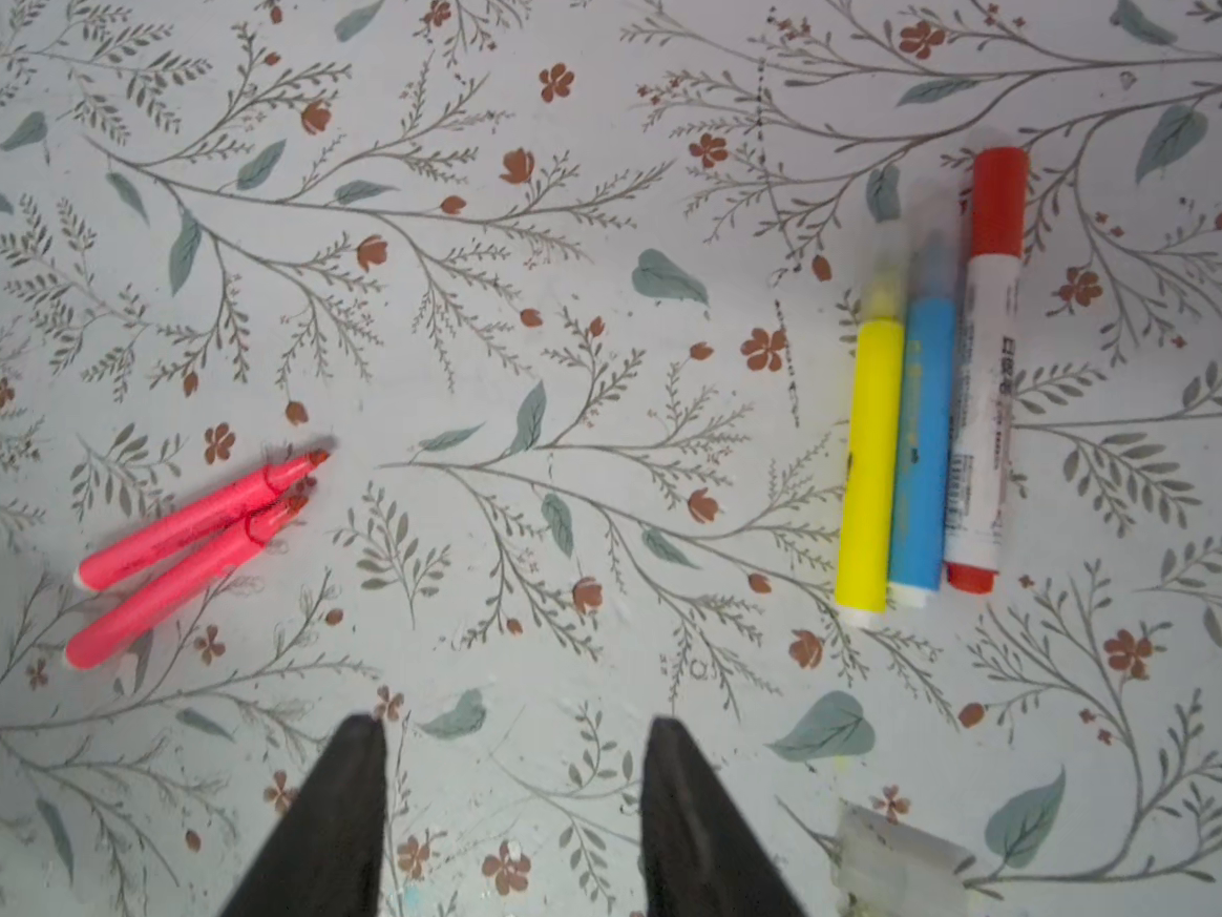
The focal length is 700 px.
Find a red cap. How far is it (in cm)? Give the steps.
Location: (998, 166)
Edge pixels: (996, 253), (1002, 147)
Size in pixels = sqrt((1002 - 996)**2 + (253 - 147)**2) = 106 px
True size ~ 3.7 cm
Depth = focal length * true size / size in pixels = 700 * 3.7 / 106 = 24.4 cm
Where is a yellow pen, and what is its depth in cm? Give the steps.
Location: (880, 336)
Edge pixels: (859, 613), (889, 222)
Size in pixels = sqrt((889 - 859)**2 + (613 - 222)**2) = 392 px
True size ~ 13.5 cm
Depth = focal length * true size / size in pixels = 700 * 13.5 / 392 = 24.1 cm
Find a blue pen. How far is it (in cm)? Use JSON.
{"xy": [935, 262], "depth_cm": 24.9}
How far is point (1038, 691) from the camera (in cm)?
22.7
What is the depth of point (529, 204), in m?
0.304
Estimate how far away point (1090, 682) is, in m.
0.225
